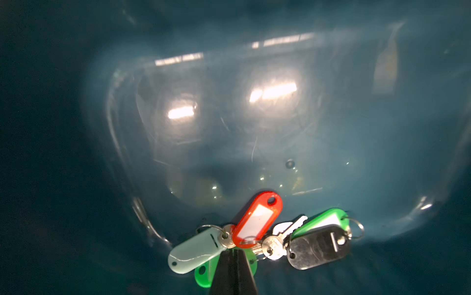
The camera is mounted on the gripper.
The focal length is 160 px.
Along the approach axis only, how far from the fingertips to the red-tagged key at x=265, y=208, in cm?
2.7 centimeters.
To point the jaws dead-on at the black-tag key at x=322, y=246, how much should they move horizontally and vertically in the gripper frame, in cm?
6.8 centimeters right / 2.6 centimeters down.
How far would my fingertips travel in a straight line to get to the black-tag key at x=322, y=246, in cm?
7.6 centimeters.
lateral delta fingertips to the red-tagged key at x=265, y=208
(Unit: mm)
23 millimeters right.
